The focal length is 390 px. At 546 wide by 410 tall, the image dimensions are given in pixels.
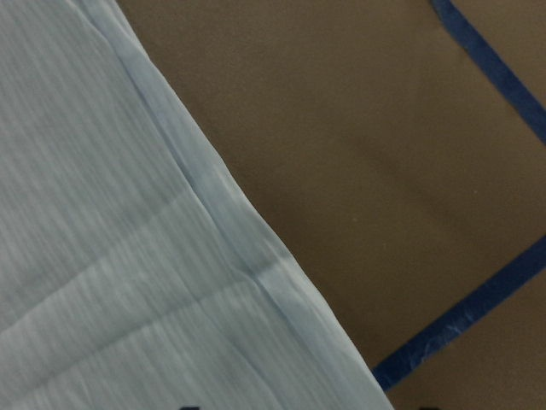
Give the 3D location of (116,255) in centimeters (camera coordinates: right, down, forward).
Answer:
(-6.6, 2.2, 16.5)

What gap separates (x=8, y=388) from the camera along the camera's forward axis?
0.522 feet

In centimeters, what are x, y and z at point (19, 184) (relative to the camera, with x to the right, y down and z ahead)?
(-11.1, -0.8, 17.1)

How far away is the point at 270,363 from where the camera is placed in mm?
156

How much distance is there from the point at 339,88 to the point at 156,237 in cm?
10.0

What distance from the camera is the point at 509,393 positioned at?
0.15 meters

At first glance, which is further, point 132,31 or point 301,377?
point 132,31

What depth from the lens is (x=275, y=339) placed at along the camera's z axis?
0.16 meters

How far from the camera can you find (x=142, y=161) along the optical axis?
0.17m

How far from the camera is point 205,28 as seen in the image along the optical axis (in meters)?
0.18

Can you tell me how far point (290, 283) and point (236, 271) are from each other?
0.02 meters

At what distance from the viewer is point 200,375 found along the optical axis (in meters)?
0.16

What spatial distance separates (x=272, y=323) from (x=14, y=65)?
0.537 ft

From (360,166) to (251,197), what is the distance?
48 mm

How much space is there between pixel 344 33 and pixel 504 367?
0.499ft

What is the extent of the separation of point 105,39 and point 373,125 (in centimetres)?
12.6

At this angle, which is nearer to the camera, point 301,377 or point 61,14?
point 301,377

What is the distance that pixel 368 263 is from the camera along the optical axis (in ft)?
0.53

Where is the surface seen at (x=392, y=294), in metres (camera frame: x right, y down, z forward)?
(0.048, 0.036, 0.159)

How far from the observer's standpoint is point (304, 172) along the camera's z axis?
0.548ft
